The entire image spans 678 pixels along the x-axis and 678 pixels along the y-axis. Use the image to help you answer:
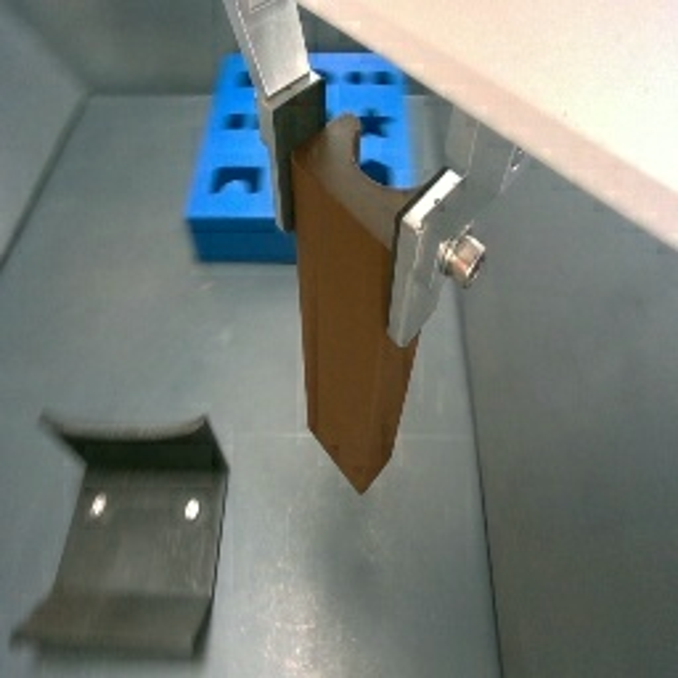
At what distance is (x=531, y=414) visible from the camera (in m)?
0.315

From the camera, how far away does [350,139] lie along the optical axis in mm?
142

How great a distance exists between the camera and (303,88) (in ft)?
0.436

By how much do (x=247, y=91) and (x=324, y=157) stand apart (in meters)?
0.415

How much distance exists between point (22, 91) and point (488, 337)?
60.3cm

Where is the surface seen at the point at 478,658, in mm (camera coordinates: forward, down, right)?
(286, 167, 103)

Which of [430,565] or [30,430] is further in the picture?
[30,430]

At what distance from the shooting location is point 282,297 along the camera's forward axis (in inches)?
16.72

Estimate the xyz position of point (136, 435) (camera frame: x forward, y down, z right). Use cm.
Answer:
(30.0, 5.3, -14.2)

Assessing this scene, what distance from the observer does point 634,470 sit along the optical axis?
0.251 meters

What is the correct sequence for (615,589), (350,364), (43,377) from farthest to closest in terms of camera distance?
(43,377), (615,589), (350,364)

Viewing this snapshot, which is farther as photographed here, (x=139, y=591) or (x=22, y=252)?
(x=22, y=252)

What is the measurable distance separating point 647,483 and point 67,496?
420mm

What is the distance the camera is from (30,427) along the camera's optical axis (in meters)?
0.367

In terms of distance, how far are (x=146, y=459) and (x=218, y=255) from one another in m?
0.182

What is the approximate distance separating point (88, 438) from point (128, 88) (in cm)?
44.4

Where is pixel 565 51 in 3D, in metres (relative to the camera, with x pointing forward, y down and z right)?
(0.065, -0.034, 0.037)

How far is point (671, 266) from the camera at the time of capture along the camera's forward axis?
0.269 m

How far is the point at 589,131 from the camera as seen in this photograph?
0.065 meters

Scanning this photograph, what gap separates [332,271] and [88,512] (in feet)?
0.954

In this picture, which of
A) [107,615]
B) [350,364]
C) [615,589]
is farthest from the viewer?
[107,615]

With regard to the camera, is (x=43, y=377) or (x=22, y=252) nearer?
(x=43, y=377)

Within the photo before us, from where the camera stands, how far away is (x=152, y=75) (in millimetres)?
575
